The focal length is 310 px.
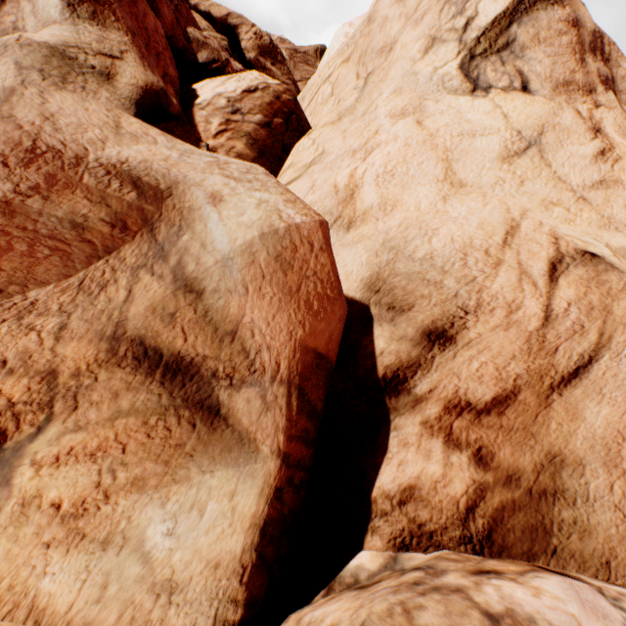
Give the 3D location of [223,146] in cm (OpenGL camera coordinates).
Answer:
(-206, 384, -721)

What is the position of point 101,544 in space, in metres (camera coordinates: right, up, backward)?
(-1.99, -2.18, -2.95)

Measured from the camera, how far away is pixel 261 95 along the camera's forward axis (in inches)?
299

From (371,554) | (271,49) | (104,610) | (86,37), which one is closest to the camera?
(104,610)

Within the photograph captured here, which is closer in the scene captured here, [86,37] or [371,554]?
[371,554]

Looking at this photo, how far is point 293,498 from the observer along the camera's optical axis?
346cm

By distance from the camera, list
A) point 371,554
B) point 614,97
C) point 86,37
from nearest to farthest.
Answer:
1. point 371,554
2. point 86,37
3. point 614,97

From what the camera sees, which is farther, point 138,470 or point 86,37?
point 86,37

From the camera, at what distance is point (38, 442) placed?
3219mm

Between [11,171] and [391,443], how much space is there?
5.64 m

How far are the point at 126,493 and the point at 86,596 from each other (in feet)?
2.61

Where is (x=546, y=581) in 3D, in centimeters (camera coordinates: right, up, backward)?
(214, -246, -287)

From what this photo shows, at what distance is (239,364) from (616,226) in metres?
6.44

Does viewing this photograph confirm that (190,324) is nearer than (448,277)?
Yes

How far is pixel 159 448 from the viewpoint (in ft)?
10.9

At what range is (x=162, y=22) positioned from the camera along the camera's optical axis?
8945 mm

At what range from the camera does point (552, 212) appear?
524 cm

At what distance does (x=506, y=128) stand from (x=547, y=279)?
141 inches

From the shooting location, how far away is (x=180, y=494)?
323cm

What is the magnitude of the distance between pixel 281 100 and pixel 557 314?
755 centimetres

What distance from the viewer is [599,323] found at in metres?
3.95

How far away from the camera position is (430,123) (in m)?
6.08

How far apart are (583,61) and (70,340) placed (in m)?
11.0
